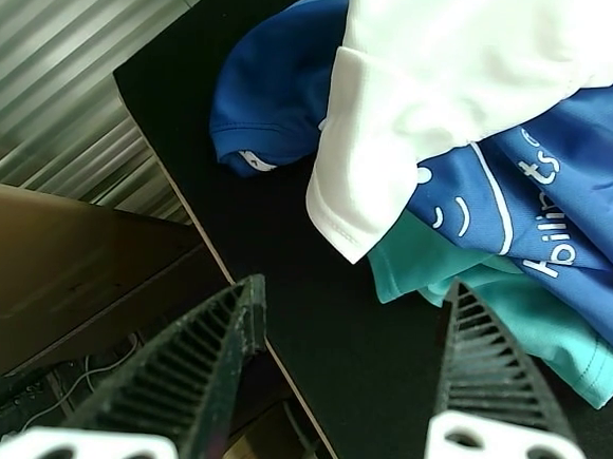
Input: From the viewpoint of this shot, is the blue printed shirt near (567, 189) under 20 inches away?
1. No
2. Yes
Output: 2. Yes
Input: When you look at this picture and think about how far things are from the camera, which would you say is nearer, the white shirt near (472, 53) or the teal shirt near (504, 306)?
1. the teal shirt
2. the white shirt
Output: 2. the white shirt
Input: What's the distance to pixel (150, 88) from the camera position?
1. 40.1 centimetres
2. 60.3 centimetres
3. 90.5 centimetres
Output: 1. 40.1 centimetres
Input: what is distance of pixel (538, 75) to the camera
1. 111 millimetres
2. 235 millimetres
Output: 2. 235 millimetres
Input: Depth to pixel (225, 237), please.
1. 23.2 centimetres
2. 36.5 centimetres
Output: 2. 36.5 centimetres
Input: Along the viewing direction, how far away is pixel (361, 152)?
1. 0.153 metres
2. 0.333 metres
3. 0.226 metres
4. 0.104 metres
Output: 3. 0.226 metres
